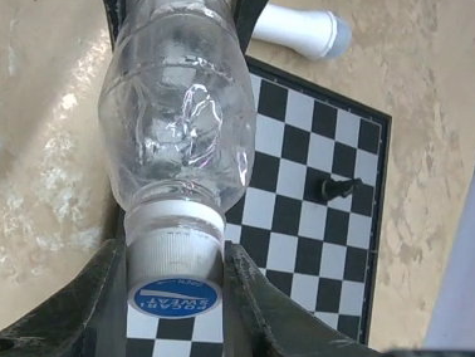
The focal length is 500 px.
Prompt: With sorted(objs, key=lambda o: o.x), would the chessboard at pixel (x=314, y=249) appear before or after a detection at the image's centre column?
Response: after

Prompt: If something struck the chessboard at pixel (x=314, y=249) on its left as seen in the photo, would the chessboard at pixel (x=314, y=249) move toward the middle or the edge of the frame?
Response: the edge

